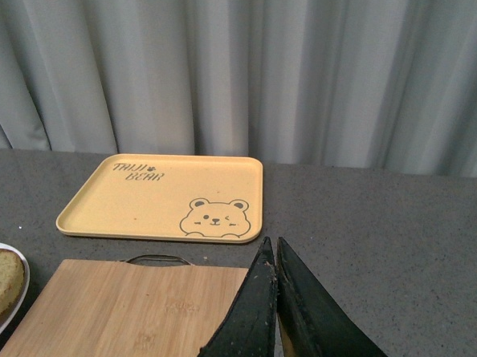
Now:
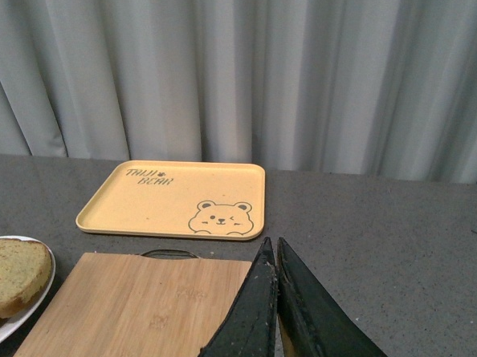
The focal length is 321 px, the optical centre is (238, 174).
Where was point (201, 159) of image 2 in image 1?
[194, 152]
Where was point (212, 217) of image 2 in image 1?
[205, 217]
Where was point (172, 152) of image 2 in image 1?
[162, 145]
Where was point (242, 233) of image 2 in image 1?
[238, 235]
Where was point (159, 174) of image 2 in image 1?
[149, 169]
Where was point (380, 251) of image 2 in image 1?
[388, 254]
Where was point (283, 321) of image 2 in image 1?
on the gripper
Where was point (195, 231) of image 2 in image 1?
[187, 233]
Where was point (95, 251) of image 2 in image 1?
[76, 257]
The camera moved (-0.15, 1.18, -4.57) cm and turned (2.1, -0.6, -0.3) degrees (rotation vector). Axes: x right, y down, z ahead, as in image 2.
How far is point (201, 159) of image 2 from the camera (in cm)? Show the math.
Same point in image 1: (194, 152)
Lens distortion: small
Without the rotation = (194, 152) rotated by (-2.1, 0.6, 0.3) degrees = (198, 164)
Shift in y = 164 - 159 = 5 px, too small to triangulate
Depth by eye ≈ 73.0 cm
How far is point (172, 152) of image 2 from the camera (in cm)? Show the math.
Same point in image 1: (162, 145)
Lens distortion: small
Without the rotation = (162, 145) rotated by (-2.1, 0.6, 0.3) degrees = (166, 156)
Shift in x = 166 - 172 = -6 px, too small to triangulate
Depth by eye ≈ 69.1 cm
